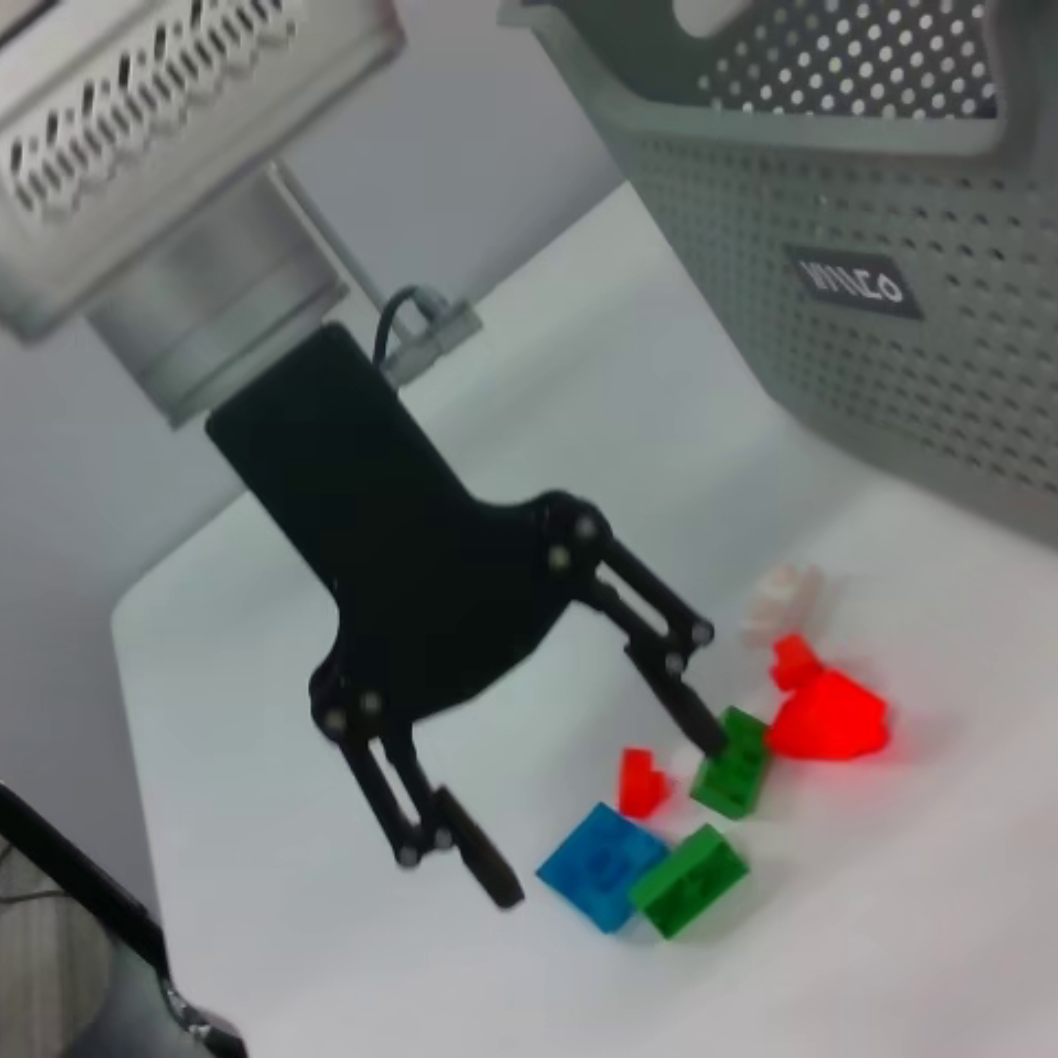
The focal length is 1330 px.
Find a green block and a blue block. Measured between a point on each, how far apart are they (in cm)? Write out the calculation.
Green block: pixel (704, 865), depth ≈ 38.4 cm
Blue block: pixel (607, 854), depth ≈ 40.9 cm
Offset across the image ≈ 2.3 cm
Depth offset = 40.9 − 38.4 = 2.5 cm
Straight-line distance = √(offset across the image² + depth offset²) = √(2.3² + 2.5²) = 3.4 cm
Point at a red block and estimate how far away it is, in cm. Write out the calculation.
Position in the image: (642, 783)
Edges: (644, 750), (644, 818)
Apparent span = 818 − 750 = 68 px
Real span ≈ 2.1 cm
Depth = focal length × real span ÷ apparent span = 1330 × 2.1 ÷ 68 = 41.1 cm
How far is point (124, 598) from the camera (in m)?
0.845
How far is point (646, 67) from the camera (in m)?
0.521
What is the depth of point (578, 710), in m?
0.486
